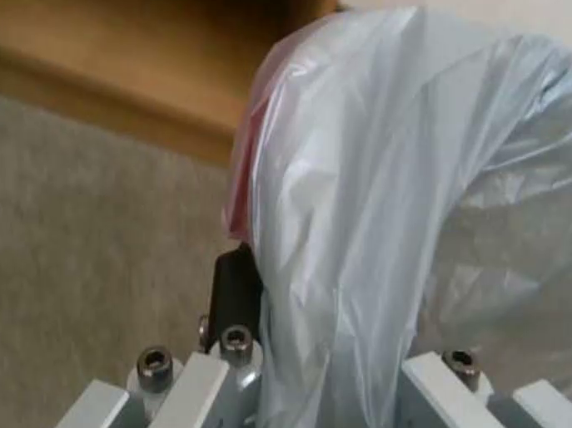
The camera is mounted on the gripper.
Q1. distance from camera to the spot at 43,266?
A) 39.1 cm
B) 71.7 cm
A1. A

Q2. Does the spot at 5,265 or the spot at 54,168 sit farther from the camera?
A) the spot at 5,265
B) the spot at 54,168
A2. B

Q3. Need depth of the spot at 61,391 from the camera.
A) 257.2 cm
B) 35.1 cm
C) 132.4 cm
D) 68.2 cm
A3. B

Q4. Quick one: depth of the spot at 32,20?
A) 43.4 cm
B) 80.6 cm
C) 149.4 cm
D) 23.4 cm
A4. A

Q5. What's the distance to the spot at 117,130 from the camera position?
A) 47.4 cm
B) 100.9 cm
A5. A

